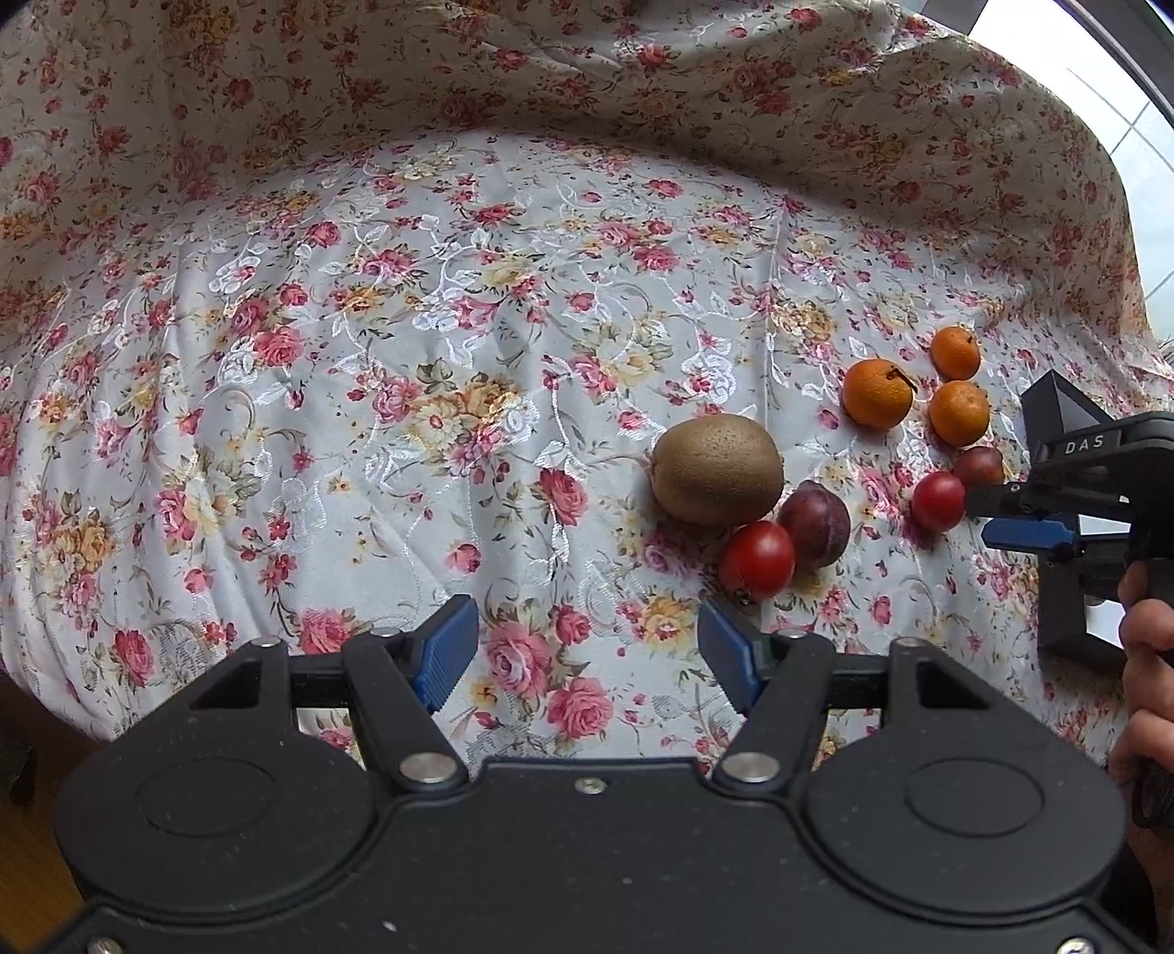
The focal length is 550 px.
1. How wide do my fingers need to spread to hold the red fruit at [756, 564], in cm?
3.6cm
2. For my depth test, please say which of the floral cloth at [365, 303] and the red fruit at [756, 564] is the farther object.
the floral cloth
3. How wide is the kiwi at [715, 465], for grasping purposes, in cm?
5.6cm
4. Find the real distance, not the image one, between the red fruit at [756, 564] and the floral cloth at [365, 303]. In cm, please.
23.7cm
